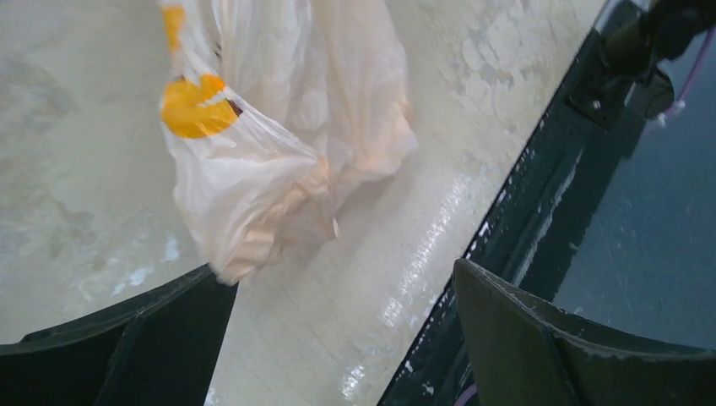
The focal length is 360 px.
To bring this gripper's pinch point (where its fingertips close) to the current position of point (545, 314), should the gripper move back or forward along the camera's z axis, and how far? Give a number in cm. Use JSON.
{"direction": "back", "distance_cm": 5.9}

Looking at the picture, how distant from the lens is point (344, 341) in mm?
359

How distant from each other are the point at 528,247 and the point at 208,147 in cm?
38.3

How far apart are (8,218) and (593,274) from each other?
23.44 inches

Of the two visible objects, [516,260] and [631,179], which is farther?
[631,179]

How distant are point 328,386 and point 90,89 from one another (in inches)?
14.63

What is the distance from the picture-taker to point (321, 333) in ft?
1.167

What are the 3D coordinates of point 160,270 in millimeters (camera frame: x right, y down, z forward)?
(-190, 60, 336)

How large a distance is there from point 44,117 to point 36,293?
6.43 inches

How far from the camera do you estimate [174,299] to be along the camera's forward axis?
0.096m

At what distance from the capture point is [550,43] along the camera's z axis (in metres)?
0.476

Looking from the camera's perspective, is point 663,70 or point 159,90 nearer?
point 159,90

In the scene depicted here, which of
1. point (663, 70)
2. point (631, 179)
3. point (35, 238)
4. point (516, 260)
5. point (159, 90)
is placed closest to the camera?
point (35, 238)

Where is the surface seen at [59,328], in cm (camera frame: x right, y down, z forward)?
(-6.5, 2.6, 7.7)

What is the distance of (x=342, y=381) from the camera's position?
352 millimetres

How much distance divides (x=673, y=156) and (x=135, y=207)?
64.3 cm

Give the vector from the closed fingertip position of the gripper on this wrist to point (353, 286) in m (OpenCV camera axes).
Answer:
(-0.003, 0.057, 0.222)

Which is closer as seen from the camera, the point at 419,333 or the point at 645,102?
the point at 419,333

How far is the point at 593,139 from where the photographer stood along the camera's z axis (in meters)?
0.453

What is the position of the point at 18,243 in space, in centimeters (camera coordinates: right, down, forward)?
(-30.5, 3.3, 31.7)

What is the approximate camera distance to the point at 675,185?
0.465 metres

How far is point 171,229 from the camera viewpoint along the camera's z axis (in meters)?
0.344

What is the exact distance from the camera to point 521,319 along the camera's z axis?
0.284 ft

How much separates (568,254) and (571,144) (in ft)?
0.449

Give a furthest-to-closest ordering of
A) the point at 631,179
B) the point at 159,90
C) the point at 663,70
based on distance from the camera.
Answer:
1. the point at 663,70
2. the point at 631,179
3. the point at 159,90

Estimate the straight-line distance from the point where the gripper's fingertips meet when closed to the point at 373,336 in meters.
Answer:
0.242

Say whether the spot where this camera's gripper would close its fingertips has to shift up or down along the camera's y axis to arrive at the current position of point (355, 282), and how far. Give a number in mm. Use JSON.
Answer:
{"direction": "down", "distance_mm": 54}
